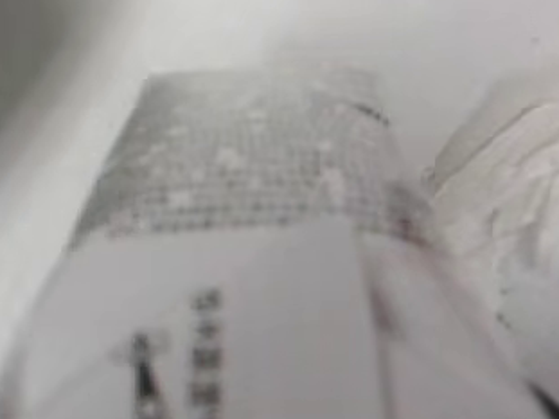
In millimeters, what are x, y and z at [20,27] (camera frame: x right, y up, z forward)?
(-70, 49, 237)

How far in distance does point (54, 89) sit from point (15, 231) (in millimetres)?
45

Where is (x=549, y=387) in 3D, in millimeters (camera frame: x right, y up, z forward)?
(81, -53, 272)

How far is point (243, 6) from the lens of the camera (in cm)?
23.5

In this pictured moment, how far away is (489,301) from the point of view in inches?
9.99

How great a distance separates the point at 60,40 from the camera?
0.782 ft

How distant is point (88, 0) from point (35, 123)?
38 mm

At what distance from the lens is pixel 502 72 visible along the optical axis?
24.1cm

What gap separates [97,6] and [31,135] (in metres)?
0.042

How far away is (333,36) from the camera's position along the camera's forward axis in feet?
0.781

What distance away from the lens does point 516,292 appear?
26.2 cm

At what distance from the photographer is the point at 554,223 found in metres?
0.222

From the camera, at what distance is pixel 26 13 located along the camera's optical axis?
23.6 centimetres

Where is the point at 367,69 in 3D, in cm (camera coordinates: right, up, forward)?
(2.4, 3.9, 24.1)

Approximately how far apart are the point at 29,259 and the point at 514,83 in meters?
0.148

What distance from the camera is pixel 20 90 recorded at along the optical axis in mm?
243

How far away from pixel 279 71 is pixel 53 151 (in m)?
0.069

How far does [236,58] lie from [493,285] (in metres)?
0.095
